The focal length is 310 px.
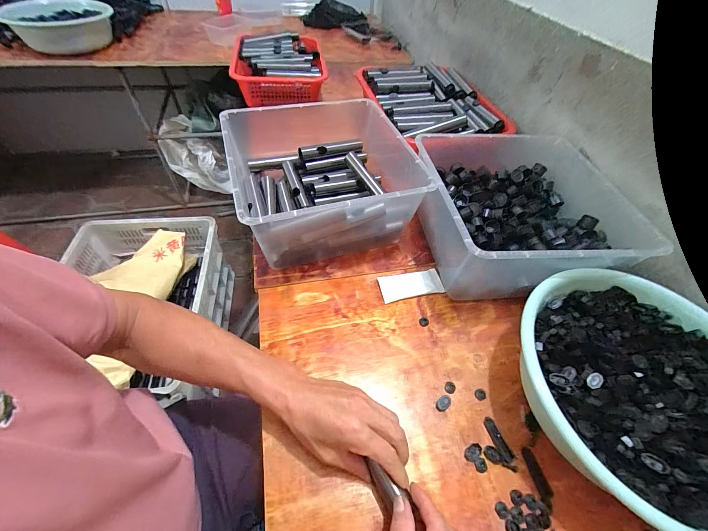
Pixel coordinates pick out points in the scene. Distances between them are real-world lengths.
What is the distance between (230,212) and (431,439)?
4.726 feet

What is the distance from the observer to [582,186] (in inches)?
21.25

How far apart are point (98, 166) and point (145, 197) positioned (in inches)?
15.21

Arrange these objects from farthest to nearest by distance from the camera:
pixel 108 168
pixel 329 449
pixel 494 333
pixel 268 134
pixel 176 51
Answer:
1. pixel 108 168
2. pixel 176 51
3. pixel 268 134
4. pixel 494 333
5. pixel 329 449

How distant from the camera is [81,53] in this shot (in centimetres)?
92.4

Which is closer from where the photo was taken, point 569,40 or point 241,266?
point 569,40

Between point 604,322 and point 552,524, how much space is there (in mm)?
255

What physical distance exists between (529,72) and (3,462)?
91.1 centimetres

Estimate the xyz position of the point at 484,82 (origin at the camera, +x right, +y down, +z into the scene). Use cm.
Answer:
(34.2, -48.2, 80.2)

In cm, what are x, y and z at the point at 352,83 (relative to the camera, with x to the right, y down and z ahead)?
(-0.3, -59.8, 100.2)

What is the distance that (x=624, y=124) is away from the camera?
486 millimetres

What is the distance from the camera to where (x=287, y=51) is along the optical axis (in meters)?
0.868

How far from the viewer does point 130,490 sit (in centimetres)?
25.9

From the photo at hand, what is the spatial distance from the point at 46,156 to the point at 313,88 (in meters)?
1.693

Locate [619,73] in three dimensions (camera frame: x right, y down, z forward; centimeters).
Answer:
(42.0, -30.4, 48.4)

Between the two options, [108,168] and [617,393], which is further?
[108,168]

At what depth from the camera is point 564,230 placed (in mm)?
526

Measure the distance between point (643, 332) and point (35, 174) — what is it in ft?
7.570

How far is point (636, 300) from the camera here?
17.04 inches

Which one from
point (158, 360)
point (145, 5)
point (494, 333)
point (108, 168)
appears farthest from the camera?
point (108, 168)

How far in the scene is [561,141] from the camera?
574 mm

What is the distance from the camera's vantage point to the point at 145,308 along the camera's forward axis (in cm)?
36.2

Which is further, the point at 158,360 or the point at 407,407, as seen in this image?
the point at 407,407
